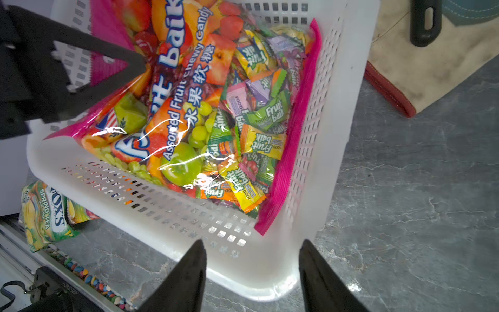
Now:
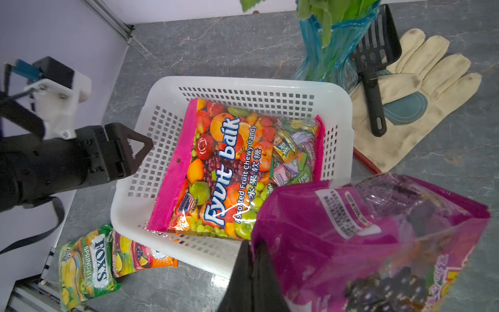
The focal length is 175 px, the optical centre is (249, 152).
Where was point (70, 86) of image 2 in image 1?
out of view
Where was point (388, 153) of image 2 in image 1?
[434, 76]
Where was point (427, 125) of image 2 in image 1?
out of view
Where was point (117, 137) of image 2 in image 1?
moved
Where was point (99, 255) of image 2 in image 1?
[55, 200]
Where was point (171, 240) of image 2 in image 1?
[94, 189]
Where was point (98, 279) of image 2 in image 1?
[56, 224]
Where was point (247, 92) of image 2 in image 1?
out of view
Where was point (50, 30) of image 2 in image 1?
out of view
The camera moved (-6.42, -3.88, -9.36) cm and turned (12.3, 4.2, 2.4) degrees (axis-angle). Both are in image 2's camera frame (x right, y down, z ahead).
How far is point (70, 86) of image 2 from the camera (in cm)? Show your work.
In image 1: out of view, so can't triangulate
Estimated depth ≈ 19.6 cm
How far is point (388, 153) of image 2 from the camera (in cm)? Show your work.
In image 1: (434, 76)
Lens distortion: small, but non-square pixels can throw off triangulation
Estimated depth ≈ 29.0 cm
